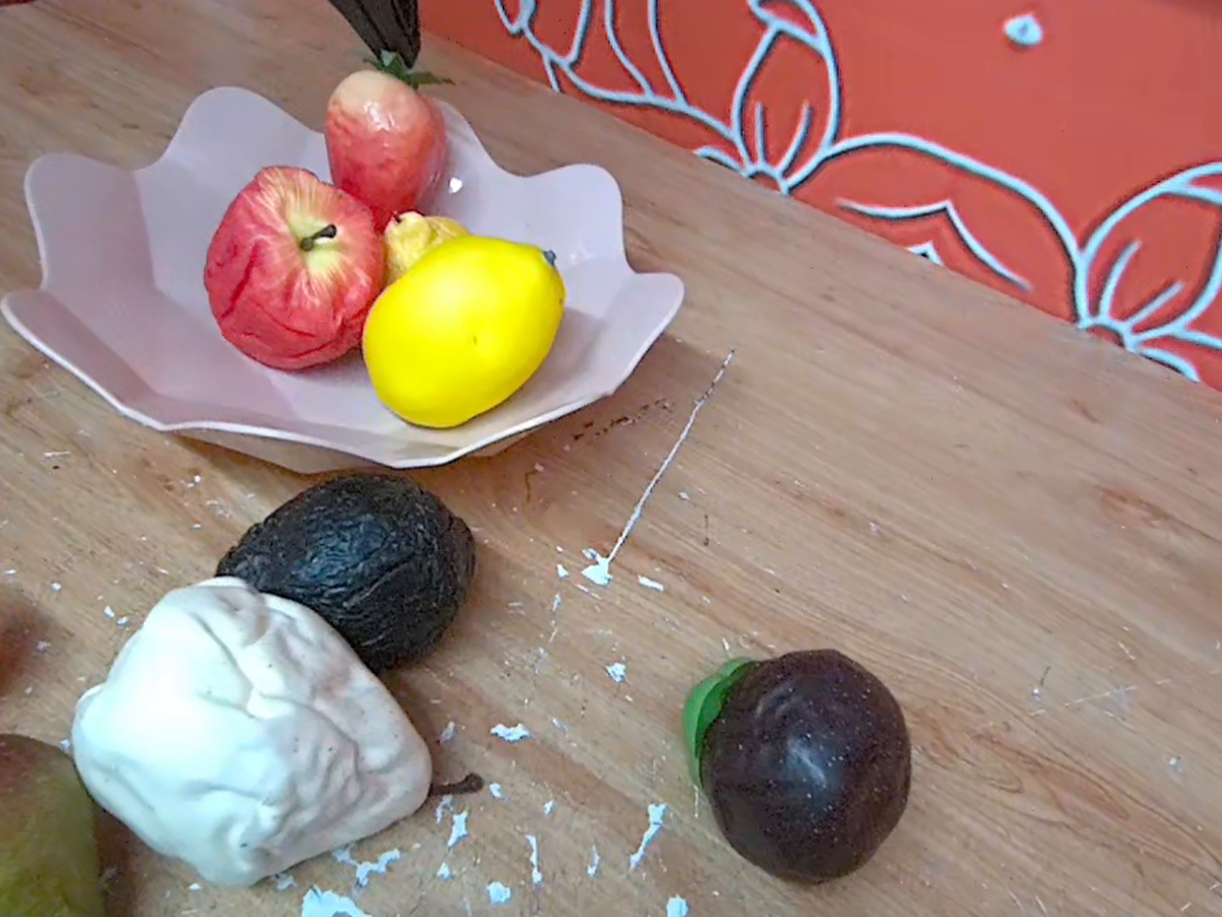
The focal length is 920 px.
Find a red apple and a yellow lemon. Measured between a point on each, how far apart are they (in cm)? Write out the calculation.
Red apple: pixel (299, 251), depth ≈ 36.0 cm
Yellow lemon: pixel (463, 320), depth ≈ 34.9 cm
Gap in the image plane ≈ 7.1 cm
Depth gap = 36.0 − 34.9 = 1.1 cm
Total distance = √(gap in the image plane² + depth gap²) = √(7.1² + 1.1²) = 7.2 cm
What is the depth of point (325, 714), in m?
0.235
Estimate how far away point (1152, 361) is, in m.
0.556
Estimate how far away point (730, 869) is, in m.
0.283
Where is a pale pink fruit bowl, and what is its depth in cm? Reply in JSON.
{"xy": [117, 314], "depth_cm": 35.9}
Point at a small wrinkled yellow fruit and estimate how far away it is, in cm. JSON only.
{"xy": [418, 235], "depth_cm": 39.1}
